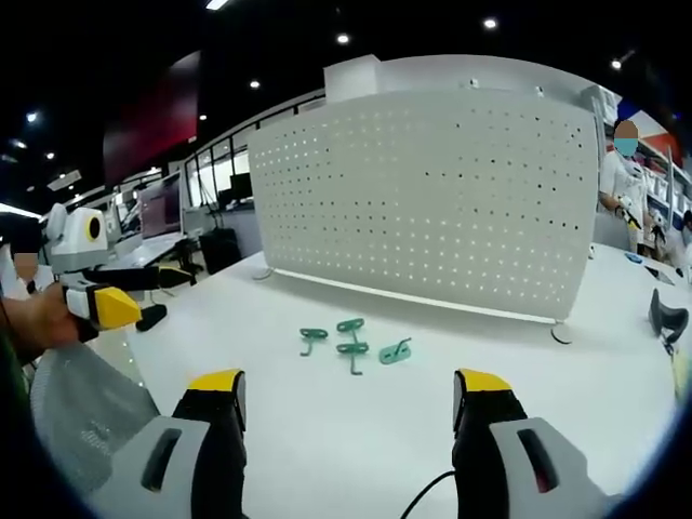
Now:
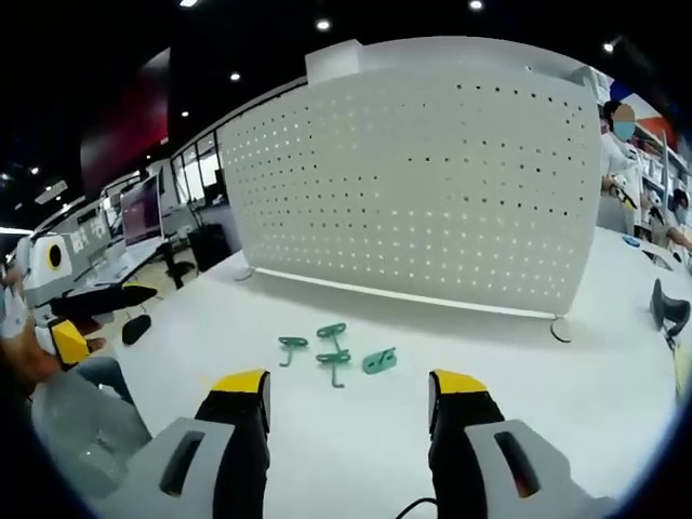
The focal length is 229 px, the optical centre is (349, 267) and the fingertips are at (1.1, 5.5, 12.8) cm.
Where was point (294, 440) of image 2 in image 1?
[313, 424]
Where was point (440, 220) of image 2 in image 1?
[452, 228]
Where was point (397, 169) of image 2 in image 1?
[413, 182]
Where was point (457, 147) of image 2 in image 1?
[469, 164]
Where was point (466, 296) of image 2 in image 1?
[474, 300]
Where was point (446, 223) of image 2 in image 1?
[457, 232]
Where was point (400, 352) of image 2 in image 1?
[413, 345]
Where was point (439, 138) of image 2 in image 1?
[452, 156]
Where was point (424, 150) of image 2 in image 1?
[438, 166]
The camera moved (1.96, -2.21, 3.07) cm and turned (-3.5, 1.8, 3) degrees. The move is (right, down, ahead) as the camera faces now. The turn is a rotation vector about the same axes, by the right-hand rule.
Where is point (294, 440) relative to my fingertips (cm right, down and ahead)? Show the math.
Match in image 1: (313, 424)
Lens distortion: too large to triangulate
Depth ≈ 18.4 cm
Right of the camera ≈ -5.7 cm
Down from the camera ≈ 18.1 cm
Offset = (right, down, depth) - fingertips = (-5.7, 18.1, 18.4) - (1.1, 5.5, 12.8) = (-6.8, 12.6, 5.6) cm
Between the fingers? no
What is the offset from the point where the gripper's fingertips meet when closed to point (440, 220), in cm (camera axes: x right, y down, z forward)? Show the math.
Match in image 1: (452, 228)
Lens distortion: small
With the camera's turn undone = (452, 228) rotated by (3.5, -1.8, -3) degrees = (442, 209)
Shift in y = 209 - 220 = -11 px
Pixels from centre = 209 - 267 = -58 px
Depth = (focal length · move down - pixels from centre · move ahead) / shift = (229 · (-2.21) - (-58) · 3.07) / (-11) = (-506.09 - (-178.06)) / (-11) = -328.03 / (-11) = 29.8 cm
Right of the camera ≈ 12.8 cm
Down from the camera ≈ -6.6 cm
Offset = (right, down, depth) - fingertips = (12.8, -6.6, 29.8) - (1.1, 5.5, 12.8) = (11.7, -12.1, 17.0) cm
Between the fingers? no
